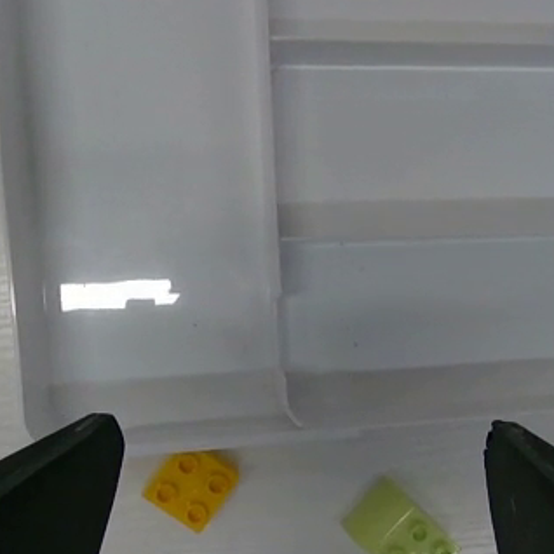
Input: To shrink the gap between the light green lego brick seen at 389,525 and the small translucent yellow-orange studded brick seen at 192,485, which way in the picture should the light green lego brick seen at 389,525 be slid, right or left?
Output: left
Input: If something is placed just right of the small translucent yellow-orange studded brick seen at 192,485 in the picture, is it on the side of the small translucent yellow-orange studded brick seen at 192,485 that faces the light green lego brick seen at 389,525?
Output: yes
